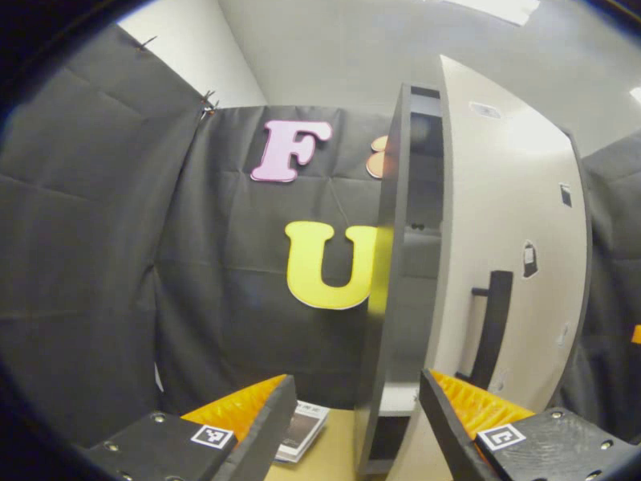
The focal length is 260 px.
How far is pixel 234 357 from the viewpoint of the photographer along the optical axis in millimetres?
825

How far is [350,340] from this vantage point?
818mm

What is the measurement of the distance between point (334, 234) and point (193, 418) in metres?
0.813

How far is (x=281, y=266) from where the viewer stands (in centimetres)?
86.5

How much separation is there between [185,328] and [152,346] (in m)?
0.173

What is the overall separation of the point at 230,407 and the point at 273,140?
1.037 metres

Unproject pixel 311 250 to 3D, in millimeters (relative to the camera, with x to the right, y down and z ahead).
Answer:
(-30, 39, 859)

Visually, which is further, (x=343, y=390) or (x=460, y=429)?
(x=343, y=390)

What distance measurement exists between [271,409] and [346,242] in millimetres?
783

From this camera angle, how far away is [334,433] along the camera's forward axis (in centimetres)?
59.5

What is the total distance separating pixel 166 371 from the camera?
2.649ft

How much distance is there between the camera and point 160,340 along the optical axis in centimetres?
82.9

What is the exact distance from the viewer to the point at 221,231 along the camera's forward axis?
2.927ft

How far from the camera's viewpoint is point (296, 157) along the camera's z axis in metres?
0.952

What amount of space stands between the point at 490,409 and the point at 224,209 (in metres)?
0.965

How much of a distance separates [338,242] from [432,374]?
0.750m

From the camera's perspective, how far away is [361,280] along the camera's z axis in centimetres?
83.4

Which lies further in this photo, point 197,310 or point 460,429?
point 197,310

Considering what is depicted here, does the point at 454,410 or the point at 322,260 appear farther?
the point at 322,260

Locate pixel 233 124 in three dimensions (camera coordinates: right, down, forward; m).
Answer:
(-0.406, -0.586, 0.994)

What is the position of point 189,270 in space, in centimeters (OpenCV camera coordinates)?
(-49.5, 11.6, 87.1)
